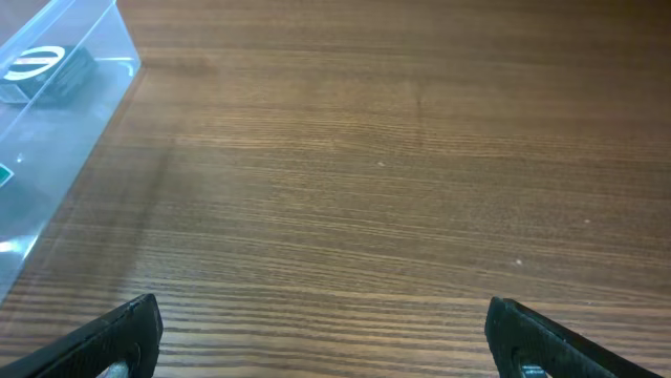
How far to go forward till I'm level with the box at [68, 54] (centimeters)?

About 20 centimeters

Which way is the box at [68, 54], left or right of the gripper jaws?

Left

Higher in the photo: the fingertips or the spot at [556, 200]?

The spot at [556, 200]

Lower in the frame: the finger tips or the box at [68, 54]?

The finger tips

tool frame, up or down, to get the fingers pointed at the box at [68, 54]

Up

